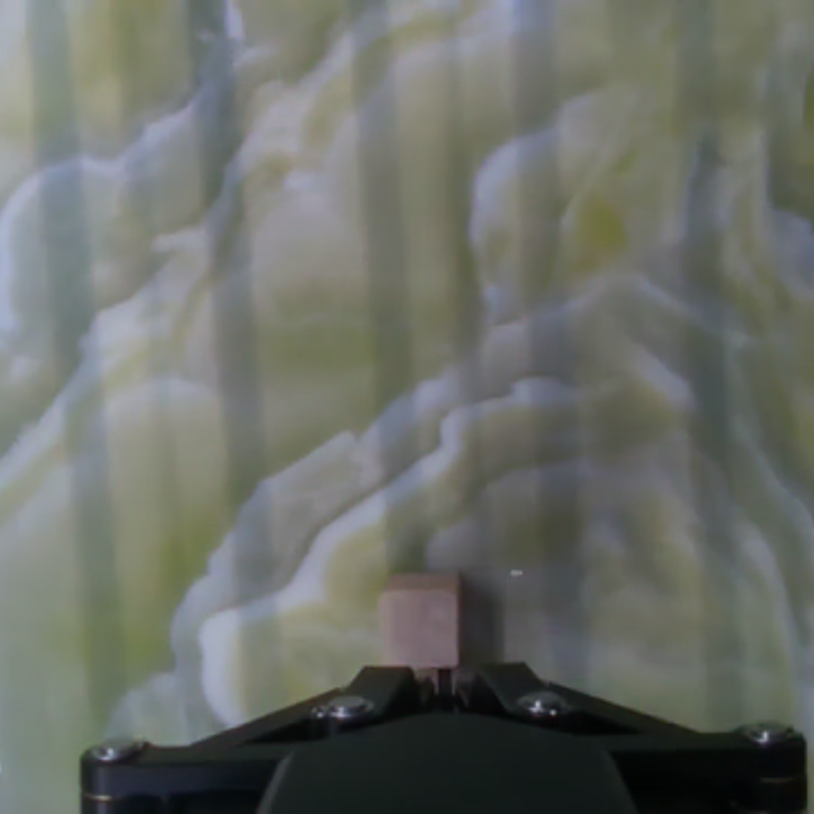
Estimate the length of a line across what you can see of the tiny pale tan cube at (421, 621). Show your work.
Physical size ≈ 1.9 cm
Opposite edges: (380, 621), (457, 621)
Apparent size = 457 - 380 = 77 px
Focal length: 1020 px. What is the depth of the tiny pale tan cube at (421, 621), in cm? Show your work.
Depth = focal length · physical size / apparent size = 1020 · 1.9 / 77 = 25.2 cm
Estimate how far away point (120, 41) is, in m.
0.25
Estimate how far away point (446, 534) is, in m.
0.26
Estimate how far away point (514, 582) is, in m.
0.26
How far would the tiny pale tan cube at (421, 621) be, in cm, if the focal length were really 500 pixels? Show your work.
Depth = focal length · physical size / apparent size = 500 · 1.9 / 77 = 12.3 cm
